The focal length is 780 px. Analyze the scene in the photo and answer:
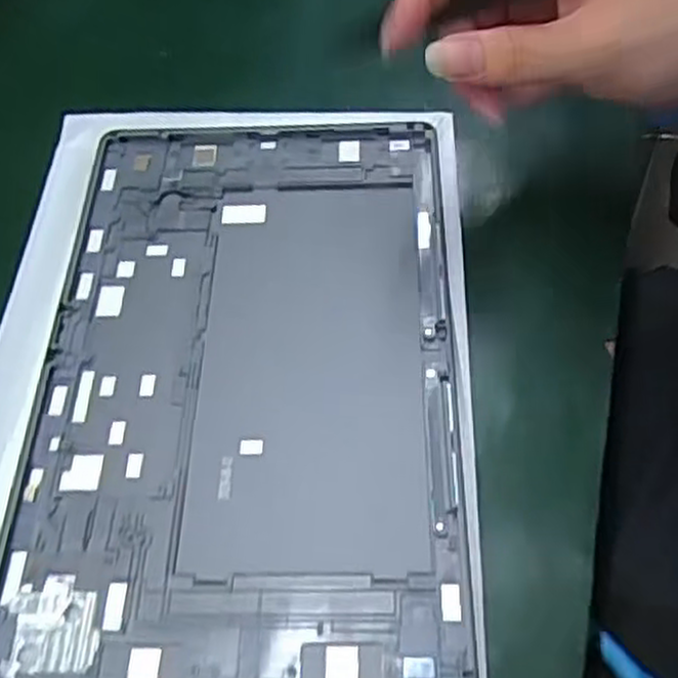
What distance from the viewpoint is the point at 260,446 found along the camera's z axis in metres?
0.310

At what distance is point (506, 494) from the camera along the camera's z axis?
11.63 inches

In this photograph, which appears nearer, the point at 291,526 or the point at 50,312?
the point at 291,526

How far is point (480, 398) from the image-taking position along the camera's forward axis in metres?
0.317

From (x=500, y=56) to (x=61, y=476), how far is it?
226mm

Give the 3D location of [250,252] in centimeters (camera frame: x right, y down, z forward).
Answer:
(-4.1, -4.0, 36.0)

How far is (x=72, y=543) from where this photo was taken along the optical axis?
0.295 m

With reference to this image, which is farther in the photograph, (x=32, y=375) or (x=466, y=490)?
(x=32, y=375)

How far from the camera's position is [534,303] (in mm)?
348

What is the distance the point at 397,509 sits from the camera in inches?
11.55

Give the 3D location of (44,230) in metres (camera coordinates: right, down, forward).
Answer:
(-0.139, -0.051, 0.371)

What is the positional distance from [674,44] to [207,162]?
21.9 centimetres

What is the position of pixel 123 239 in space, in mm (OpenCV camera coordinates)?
(-100, -47, 364)

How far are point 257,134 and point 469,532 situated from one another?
21.7 cm

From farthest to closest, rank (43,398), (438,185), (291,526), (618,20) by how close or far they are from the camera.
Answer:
(438,185)
(43,398)
(291,526)
(618,20)

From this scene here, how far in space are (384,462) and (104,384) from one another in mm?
119

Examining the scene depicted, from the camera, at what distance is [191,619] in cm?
28.0

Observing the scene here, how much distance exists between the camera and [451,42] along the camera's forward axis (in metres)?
0.274

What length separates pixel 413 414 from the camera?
314 millimetres

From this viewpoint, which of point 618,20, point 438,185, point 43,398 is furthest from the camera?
point 438,185

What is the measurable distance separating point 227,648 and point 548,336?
6.87 inches

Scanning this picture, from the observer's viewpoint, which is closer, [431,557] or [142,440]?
[431,557]
